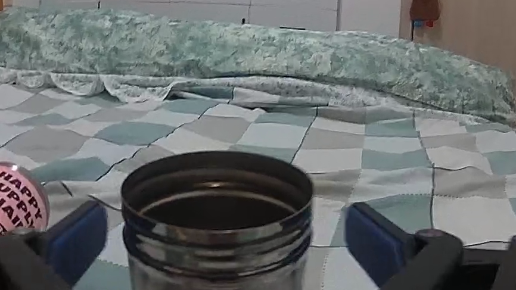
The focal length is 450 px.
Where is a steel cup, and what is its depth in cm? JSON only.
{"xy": [217, 245], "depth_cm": 10.7}
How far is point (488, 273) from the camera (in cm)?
7.9
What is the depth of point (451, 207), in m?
0.436
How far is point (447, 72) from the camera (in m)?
0.947
